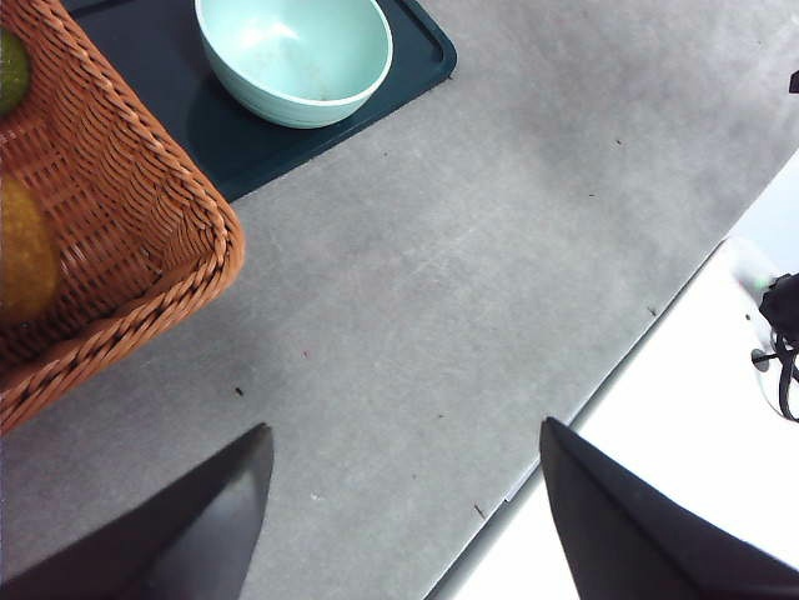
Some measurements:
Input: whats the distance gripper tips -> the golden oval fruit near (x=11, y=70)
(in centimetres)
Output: Approximately 29.4 cm.
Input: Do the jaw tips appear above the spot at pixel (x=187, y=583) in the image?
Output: Yes.
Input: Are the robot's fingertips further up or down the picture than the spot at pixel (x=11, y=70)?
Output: Down.
